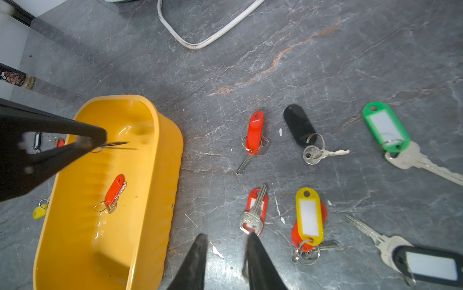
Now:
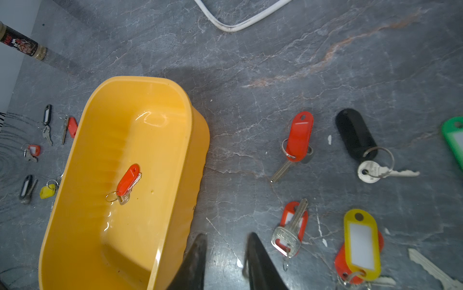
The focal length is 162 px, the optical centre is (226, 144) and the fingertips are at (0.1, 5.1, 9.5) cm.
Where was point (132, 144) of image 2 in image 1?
[116, 156]
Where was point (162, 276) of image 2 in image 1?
[143, 269]
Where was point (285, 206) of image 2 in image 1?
[249, 193]
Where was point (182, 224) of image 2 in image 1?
[160, 221]
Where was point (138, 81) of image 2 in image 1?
[114, 99]
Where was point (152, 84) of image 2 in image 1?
[125, 101]
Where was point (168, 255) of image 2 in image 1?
[146, 249]
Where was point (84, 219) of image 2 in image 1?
[74, 230]
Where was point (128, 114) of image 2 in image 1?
[110, 130]
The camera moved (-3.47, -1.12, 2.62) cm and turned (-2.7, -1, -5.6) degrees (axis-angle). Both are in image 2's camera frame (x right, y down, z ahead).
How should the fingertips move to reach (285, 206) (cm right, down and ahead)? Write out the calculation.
In image 1: (249, 193)
Lens distortion: small
Without the rotation = (249, 193) rotated by (2.7, 1, 5.6) degrees = (247, 187)
Disparity in x = 247 - 285 = -38 px
Pixels from centre = 247 - 226 = 21 px
Depth = (focal length × move right - pixels from centre × move ahead) / disparity = (162 × (-3.47) - 21 × 2.62) / (-38) = (-562.14 - 55.02) / (-38) = -617.16 / (-38) = 16.2 cm
Right of the camera ≈ 5.8 cm
Down from the camera ≈ 5.8 cm
Offset = (right, down, depth) - fingertips = (5.8, 5.8, 16.2) - (0.1, 5.1, 9.5) = (5.7, 0.7, 6.7) cm
Between the fingers? no
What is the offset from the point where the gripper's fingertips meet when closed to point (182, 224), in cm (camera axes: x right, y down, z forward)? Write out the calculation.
In image 1: (160, 221)
Lens distortion: small
Without the rotation = (160, 221) rotated by (2.7, 1, 5.6) degrees = (158, 205)
Disparity in x = 158 - 182 = -24 px
Pixels from centre = 158 - 226 = -68 px
Depth = (focal length × move right - pixels from centre × move ahead) / disparity = (162 × (-3.47) - (-68) × 2.62) / (-24) = (-562.14 - (-178.16)) / (-24) = -383.98 / (-24) = 16.0 cm
Right of the camera ≈ -4.4 cm
Down from the camera ≈ 7.4 cm
Offset = (right, down, depth) - fingertips = (-4.4, 7.4, 16.0) - (0.1, 5.1, 9.5) = (-4.5, 2.3, 6.5) cm
Between the fingers? no
